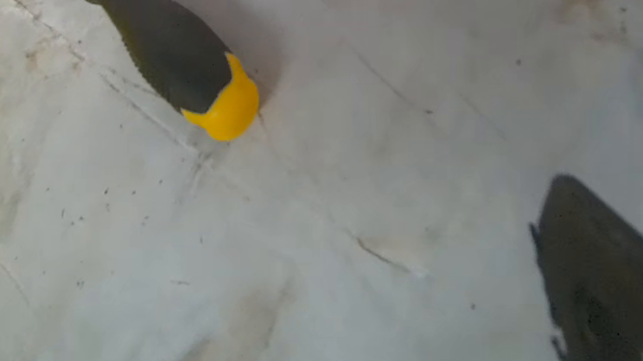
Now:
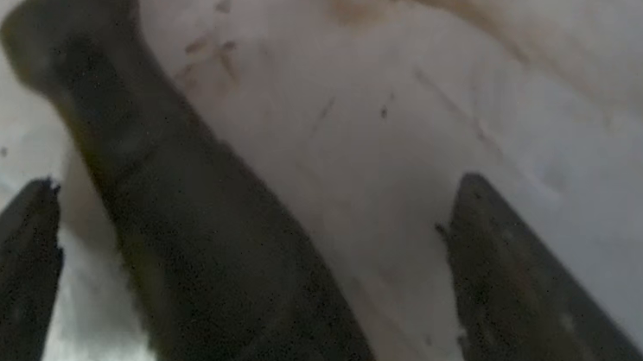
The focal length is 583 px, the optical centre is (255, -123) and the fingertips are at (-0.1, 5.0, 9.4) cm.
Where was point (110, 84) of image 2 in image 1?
out of view
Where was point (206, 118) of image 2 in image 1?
out of view
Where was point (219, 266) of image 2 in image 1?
[148, 32]
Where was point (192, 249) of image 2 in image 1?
[139, 29]
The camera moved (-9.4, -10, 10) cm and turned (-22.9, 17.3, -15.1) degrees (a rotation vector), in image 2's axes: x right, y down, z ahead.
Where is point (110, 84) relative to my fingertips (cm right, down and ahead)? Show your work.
Same point in image 1: out of view, so can't triangulate
Depth by eye ≈ 9.1 cm
Right of the camera ≈ -2.3 cm
Down from the camera ≈ 3.0 cm
Offset = (right, down, depth) − fingertips = (-2.3, 3.0, 9.1) − (-0.1, 5.0, 9.4) = (-2.2, -2.0, -0.3) cm
Between the fingers? no
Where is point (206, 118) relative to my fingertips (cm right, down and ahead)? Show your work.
Same point in image 1: out of view, so can't triangulate
Depth by eye ≈ 9.9 cm
Right of the camera ≈ -0.8 cm
Down from the camera ≈ 3.9 cm
Offset = (right, down, depth) − fingertips = (-0.8, 3.9, 9.9) − (-0.1, 5.0, 9.4) = (-0.7, -1.1, 0.5) cm
Between the fingers? maybe
